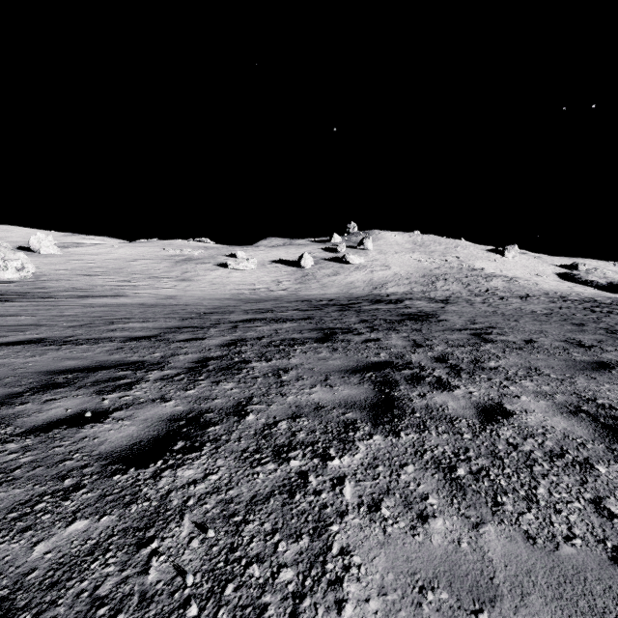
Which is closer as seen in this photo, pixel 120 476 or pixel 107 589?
pixel 107 589

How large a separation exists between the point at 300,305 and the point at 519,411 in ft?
48.5

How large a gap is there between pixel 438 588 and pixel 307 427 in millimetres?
1589

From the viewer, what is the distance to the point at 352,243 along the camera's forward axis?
68.1m

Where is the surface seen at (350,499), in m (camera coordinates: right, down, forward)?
(0.25, 1.17, 1.89)

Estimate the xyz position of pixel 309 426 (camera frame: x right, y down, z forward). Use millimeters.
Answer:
(4, 1079, 2842)

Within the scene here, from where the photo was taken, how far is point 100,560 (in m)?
1.43

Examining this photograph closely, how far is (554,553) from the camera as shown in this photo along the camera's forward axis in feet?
5.08

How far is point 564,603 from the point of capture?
4.27 ft

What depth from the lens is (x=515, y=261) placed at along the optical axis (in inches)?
2542

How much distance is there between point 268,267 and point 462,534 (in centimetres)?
4085

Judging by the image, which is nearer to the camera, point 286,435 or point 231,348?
point 286,435

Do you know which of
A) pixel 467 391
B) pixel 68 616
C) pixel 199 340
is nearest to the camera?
pixel 68 616

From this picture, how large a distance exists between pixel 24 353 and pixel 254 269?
35.1m

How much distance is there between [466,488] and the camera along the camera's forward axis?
2.04m

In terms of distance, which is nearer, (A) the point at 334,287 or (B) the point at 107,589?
(B) the point at 107,589

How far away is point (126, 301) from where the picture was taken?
17375 millimetres

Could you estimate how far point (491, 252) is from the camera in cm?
6825

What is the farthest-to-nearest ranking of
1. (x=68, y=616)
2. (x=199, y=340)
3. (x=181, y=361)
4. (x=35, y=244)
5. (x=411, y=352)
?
(x=35, y=244) > (x=199, y=340) > (x=411, y=352) > (x=181, y=361) > (x=68, y=616)

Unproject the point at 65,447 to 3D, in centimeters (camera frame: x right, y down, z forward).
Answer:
(-187, 106, 237)

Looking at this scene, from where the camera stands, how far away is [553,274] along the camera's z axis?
195 feet

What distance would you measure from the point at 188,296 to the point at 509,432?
76.9ft

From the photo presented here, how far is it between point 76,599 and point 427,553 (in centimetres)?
155
